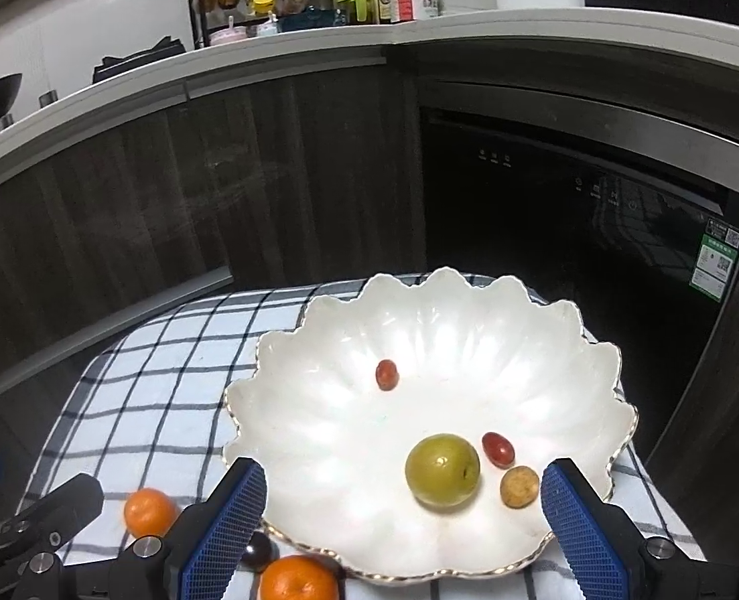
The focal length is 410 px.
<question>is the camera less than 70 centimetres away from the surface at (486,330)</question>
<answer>Yes</answer>
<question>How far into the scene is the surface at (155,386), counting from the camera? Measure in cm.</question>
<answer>39.4 centimetres</answer>
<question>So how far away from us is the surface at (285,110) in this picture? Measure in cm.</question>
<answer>64.8 centimetres</answer>
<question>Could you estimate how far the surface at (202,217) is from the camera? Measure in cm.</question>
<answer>66.4 centimetres</answer>
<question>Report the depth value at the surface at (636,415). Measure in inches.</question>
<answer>8.0 inches</answer>
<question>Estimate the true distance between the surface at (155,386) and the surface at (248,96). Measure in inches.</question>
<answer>18.7 inches</answer>
